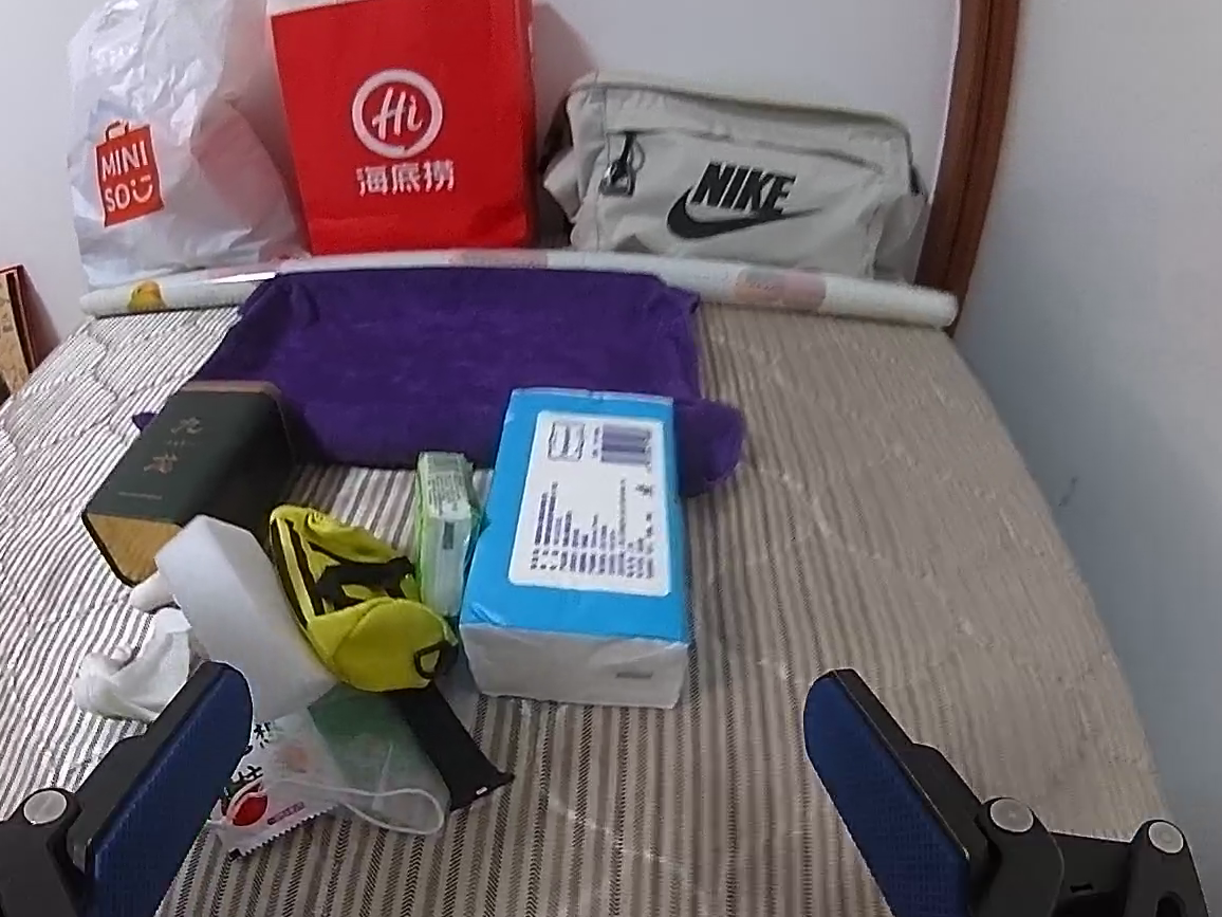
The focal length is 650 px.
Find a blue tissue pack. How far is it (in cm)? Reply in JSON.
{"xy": [577, 610], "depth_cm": 24.6}
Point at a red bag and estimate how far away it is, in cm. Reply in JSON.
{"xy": [407, 94], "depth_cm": 50.4}
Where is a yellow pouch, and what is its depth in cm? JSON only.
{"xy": [354, 595], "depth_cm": 27.1}
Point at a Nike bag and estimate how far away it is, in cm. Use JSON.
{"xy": [660, 166], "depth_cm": 52.0}
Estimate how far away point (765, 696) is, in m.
0.28
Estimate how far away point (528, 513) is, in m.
0.28
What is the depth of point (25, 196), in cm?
65.6
